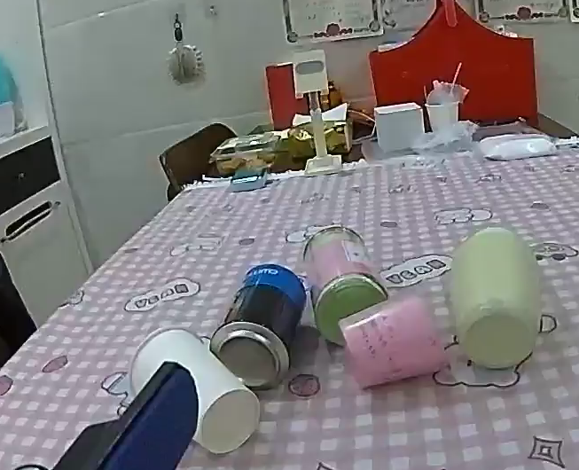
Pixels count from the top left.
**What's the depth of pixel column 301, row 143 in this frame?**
About 1.181 metres.

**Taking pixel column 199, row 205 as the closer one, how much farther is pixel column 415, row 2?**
About 0.413 metres.

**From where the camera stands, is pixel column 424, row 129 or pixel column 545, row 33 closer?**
Pixel column 424, row 129.

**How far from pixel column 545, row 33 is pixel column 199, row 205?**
About 1.088 metres.

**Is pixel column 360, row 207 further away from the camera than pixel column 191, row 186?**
No.

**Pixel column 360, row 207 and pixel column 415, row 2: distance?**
About 0.868 metres.

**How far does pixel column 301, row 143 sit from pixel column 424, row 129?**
About 0.268 metres.

